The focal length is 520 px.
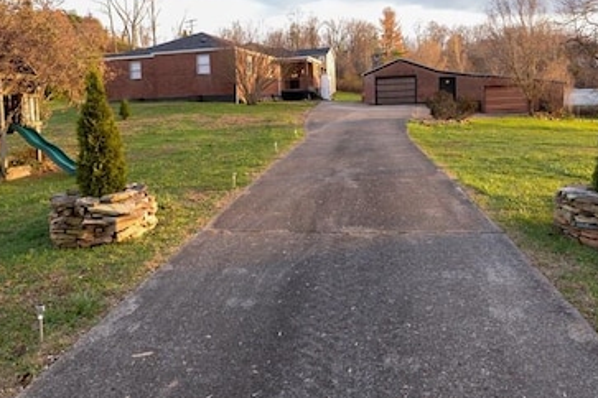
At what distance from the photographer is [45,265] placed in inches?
215

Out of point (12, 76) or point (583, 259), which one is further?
point (12, 76)

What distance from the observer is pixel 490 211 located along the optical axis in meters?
7.47

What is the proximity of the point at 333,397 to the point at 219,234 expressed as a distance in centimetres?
361

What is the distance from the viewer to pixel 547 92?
107 feet

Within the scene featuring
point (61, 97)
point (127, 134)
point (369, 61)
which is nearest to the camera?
point (61, 97)

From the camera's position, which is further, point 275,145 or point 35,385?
point 275,145

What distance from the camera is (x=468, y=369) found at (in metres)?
3.55

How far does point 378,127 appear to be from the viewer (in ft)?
62.9

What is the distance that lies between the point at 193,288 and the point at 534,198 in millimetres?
5742

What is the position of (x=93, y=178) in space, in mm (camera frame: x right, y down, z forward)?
(-2496, -256, 6168)

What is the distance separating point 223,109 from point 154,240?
66.9 feet

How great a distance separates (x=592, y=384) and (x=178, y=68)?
30.4 m

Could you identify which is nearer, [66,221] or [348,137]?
[66,221]

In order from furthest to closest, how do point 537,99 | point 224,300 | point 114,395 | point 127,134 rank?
point 537,99, point 127,134, point 224,300, point 114,395

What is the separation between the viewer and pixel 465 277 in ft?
16.7

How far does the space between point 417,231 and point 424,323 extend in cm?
251

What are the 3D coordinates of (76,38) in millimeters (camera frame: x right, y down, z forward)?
(-5373, -3875, 11926)

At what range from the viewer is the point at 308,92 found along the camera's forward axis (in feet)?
120

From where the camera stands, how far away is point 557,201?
21.5 ft

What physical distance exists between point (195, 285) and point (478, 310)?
248 centimetres

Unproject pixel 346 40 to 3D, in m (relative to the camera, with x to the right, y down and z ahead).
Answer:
(5.57, -18.83, 60.38)

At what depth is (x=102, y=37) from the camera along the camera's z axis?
14017 millimetres
